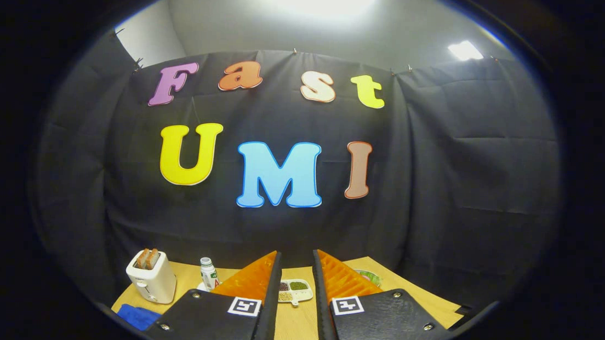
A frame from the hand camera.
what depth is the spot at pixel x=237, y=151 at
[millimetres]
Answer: 626 mm
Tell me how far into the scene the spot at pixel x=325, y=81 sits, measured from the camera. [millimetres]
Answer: 712 mm
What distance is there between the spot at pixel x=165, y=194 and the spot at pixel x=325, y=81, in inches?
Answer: 34.9 in
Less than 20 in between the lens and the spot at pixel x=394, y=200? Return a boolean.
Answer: false
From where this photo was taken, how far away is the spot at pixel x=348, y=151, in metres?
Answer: 0.744 m
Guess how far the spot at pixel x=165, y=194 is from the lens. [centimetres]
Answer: 54.3 cm
